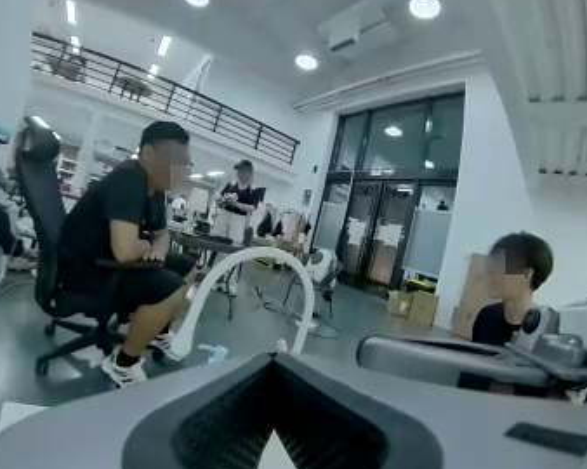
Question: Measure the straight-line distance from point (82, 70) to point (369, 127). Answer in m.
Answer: Around 6.577 m

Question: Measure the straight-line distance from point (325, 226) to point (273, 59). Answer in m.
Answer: Around 4.385 m

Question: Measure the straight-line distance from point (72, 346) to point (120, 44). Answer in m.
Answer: Around 6.619 m

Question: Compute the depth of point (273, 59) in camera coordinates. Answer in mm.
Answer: Around 5813 mm

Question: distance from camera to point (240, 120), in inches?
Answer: Around 239.4 in

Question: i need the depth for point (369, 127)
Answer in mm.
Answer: Around 6017 mm

